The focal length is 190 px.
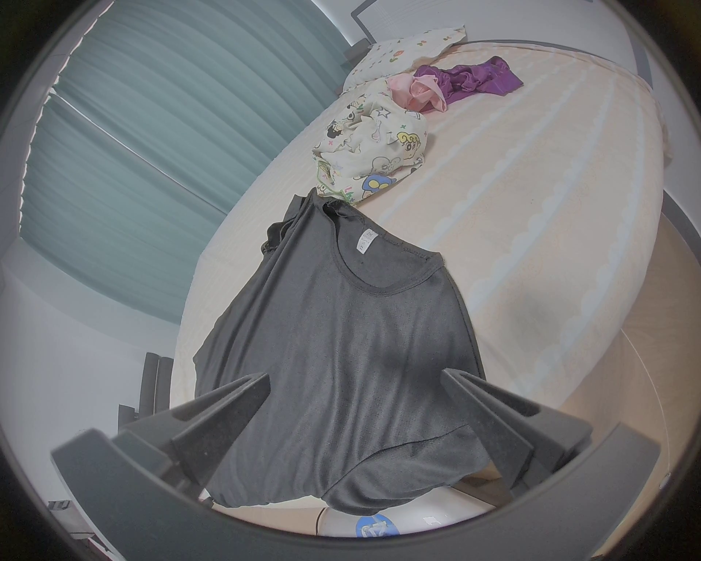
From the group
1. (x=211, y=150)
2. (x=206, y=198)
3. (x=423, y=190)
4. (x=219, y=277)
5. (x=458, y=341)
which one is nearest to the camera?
(x=458, y=341)

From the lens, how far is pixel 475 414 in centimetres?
5.7

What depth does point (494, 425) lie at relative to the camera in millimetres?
46

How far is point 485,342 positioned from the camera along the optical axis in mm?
122

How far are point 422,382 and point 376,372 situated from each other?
4.3cm

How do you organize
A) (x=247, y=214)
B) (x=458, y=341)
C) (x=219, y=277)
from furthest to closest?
(x=247, y=214)
(x=219, y=277)
(x=458, y=341)

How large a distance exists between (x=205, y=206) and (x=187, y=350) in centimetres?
128.8

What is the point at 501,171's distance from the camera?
16.2 centimetres

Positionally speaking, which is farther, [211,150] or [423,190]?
[211,150]

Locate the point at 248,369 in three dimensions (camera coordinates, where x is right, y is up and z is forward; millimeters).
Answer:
(-167, -145, 272)

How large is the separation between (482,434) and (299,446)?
0.197 meters

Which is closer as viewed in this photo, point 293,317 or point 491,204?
point 491,204

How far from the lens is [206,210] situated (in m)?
1.305

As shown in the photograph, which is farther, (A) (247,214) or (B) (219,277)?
(A) (247,214)

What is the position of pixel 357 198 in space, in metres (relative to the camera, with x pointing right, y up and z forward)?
(0.011, 0.116, 0.253)

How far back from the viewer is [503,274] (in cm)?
13.2

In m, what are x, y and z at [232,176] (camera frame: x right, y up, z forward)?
(-0.932, 0.831, 1.239)

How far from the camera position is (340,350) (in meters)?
0.192

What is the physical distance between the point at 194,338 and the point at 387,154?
0.774 metres

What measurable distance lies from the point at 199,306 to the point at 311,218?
638 mm

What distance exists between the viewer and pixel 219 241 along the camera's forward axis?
884mm

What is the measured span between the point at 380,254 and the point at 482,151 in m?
0.199

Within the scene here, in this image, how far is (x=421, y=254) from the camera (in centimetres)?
18.5
